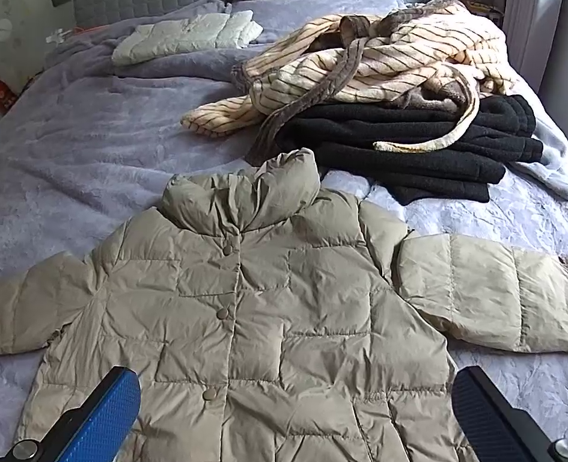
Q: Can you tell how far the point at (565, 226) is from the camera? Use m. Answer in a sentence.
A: The z-distance from the camera to the point at (565, 226) is 0.490 m.
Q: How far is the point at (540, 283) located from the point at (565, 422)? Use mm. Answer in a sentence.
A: The distance from the point at (540, 283) to the point at (565, 422) is 197 mm.
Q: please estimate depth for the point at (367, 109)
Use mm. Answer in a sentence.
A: The distance from the camera to the point at (367, 109) is 600 mm.
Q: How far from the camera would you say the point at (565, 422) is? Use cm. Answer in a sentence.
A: The point at (565, 422) appears at a camera distance of 30.3 cm.
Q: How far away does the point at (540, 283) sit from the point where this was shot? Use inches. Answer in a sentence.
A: Relative to the camera, the point at (540, 283) sits at a depth of 16.4 in.
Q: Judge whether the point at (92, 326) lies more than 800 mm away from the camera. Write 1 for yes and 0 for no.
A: 0
